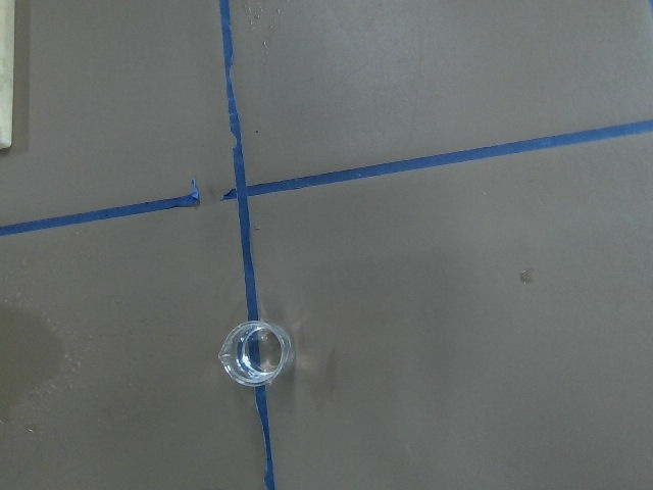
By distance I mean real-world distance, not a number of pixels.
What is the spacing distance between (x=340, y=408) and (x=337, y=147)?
236 mm

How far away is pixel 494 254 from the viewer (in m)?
0.412

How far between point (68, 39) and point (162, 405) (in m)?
0.389

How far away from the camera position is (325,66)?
18.00 inches

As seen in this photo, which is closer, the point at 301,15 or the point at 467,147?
the point at 467,147

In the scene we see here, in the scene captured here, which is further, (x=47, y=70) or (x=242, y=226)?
(x=47, y=70)

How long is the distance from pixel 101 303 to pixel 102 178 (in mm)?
124

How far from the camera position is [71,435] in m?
0.432

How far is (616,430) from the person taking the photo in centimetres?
38.1

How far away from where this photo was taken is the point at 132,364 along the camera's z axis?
435mm

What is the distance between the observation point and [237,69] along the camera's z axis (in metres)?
0.468

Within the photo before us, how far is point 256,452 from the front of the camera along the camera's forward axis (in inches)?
16.18

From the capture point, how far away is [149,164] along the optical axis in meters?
0.463

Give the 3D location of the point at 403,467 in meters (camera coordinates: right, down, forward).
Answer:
(0.063, 0.187, 0.395)

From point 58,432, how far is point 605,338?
491 millimetres

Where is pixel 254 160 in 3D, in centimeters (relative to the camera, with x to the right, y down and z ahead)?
(-7.0, -7.9, 45.1)

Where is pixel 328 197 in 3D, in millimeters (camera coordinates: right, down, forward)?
(0, -42, 437)

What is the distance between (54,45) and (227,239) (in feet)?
0.946

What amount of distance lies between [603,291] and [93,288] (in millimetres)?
460

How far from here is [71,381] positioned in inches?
17.31

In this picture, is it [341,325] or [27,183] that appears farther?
[27,183]
